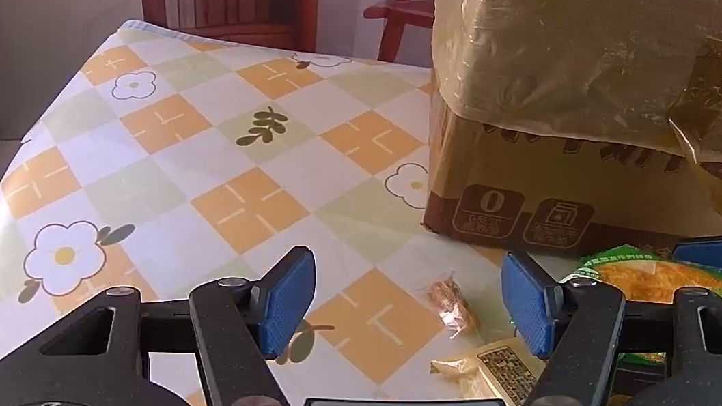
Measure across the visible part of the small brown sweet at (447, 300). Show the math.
Actual size ≈ 3.1 cm
Edge pixels: (437, 280), (463, 332)
Apparent size = √((463 − 437)² + (332 − 280)²) = 58 px
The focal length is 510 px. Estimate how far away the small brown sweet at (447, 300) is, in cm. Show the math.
Distance from the camera = focal length × actual size ÷ apparent size = 510 × 3.1 ÷ 58 = 27.3 cm
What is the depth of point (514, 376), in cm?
21.3
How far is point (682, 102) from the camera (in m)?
0.227
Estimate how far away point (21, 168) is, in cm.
29.1
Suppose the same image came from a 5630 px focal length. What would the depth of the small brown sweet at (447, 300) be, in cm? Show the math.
Distance from the camera = focal length × actual size ÷ apparent size = 5630 × 3.1 ÷ 58 = 300.9 cm
